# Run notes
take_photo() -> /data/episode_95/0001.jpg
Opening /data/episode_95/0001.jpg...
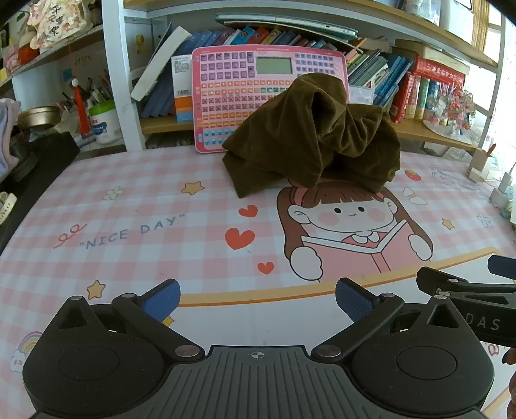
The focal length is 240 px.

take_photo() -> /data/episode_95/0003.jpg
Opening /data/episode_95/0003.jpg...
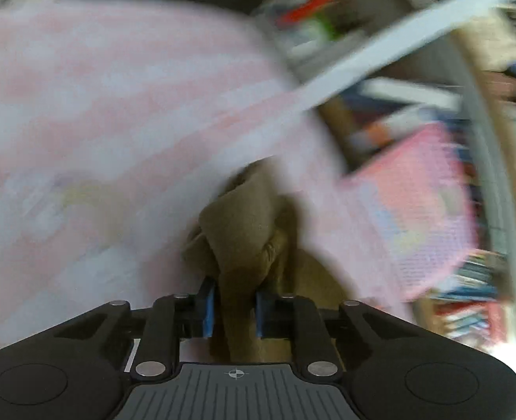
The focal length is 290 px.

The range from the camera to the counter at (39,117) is 14.9cm.
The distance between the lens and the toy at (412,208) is 50.6cm.
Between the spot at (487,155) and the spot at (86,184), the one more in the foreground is the spot at (86,184).
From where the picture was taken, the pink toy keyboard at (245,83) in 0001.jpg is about 39.3cm away.
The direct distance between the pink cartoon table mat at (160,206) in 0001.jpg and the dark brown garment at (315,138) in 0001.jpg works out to 21.9cm.
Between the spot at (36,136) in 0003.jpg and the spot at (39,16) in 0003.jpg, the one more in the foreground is the spot at (36,136) in 0003.jpg.
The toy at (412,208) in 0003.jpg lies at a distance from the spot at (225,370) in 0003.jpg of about 54.1cm.
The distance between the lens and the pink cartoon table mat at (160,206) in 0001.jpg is 31.5cm.
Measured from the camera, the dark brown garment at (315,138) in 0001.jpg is 23.1cm away.
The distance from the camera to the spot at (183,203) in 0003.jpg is 22.7cm.
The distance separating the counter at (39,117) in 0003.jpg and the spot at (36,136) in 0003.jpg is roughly 1.7cm.
